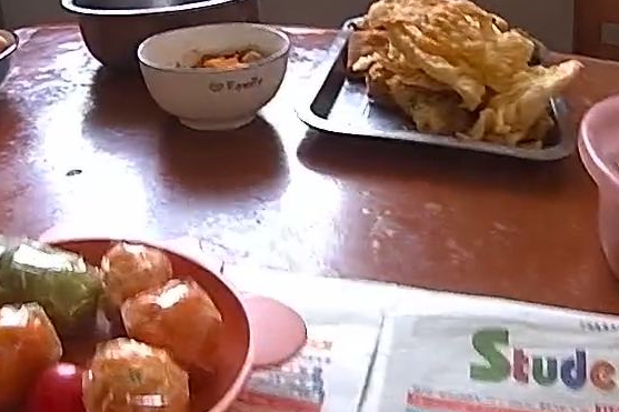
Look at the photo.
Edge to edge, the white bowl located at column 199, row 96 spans 10 cm.
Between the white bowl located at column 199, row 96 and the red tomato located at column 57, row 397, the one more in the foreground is the red tomato.
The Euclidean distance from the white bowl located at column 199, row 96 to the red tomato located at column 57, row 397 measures 27 cm.
